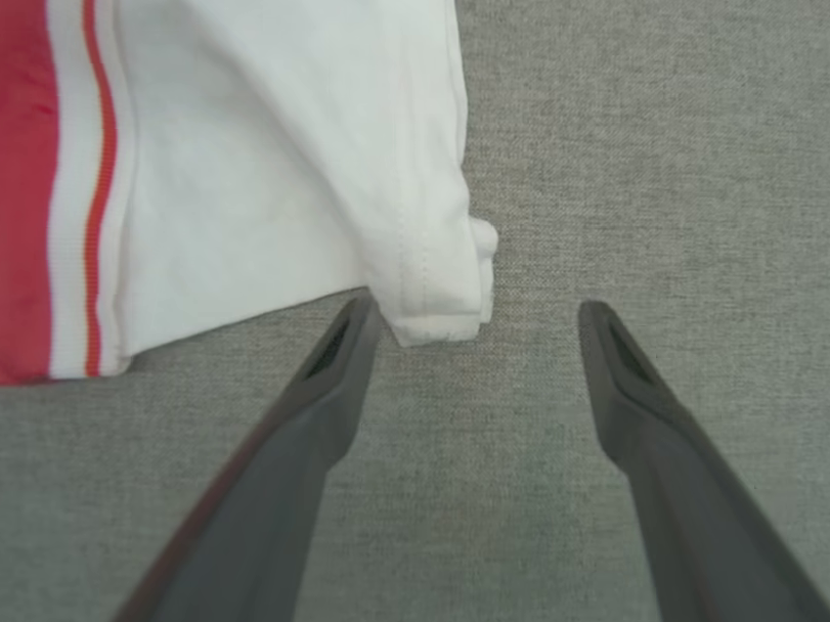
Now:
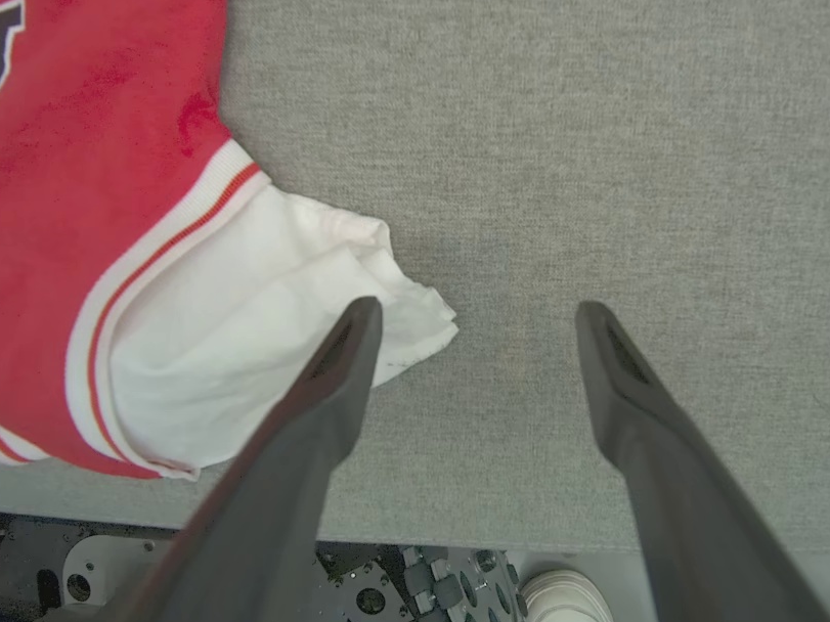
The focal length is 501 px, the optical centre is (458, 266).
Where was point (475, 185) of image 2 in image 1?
[576, 175]
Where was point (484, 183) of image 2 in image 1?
[587, 173]
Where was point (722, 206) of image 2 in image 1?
out of view
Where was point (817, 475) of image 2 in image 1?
out of view
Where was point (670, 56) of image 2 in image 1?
[783, 47]
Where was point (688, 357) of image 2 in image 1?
out of view
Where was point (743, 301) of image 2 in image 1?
out of view
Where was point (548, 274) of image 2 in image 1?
[666, 292]
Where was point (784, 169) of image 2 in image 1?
out of view
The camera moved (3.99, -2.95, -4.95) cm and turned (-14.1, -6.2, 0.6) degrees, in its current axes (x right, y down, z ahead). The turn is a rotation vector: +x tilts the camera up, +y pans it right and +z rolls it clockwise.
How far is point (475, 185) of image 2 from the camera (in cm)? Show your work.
Same point in image 1: (576, 175)
Lens distortion: small
With the camera's turn undone = (576, 175) rotated by (14.1, 6.2, -0.6) degrees = (646, 31)
Disparity in x = 646 − 475 = 171 px
Pixels from centre = 646 − 458 = 188 px
Depth = (focal length × move right − pixels from centre × move ahead) / disparity = (501 × 3.99 − 188 × (-4.95)) / 171 = (1998.99 − (-930.6)) / 171 = 2929.59 / 171 = 17.1 cm
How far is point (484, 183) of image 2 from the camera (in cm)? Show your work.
Same point in image 1: (587, 173)
Lens distortion: small
With the camera's turn undone = (587, 173) rotated by (14.1, 6.2, -0.6) degrees = (659, 28)
Disparity in x = 659 − 484 = 175 px
Pixels from centre = 659 − 458 = 201 px
Depth = (focal length × move right − pixels from centre × move ahead) / disparity = (501 × 3.99 − 201 × (-4.95)) / 175 = (1998.99 − (-994.95)) / 175 = 2993.94 / 175 = 17.1 cm
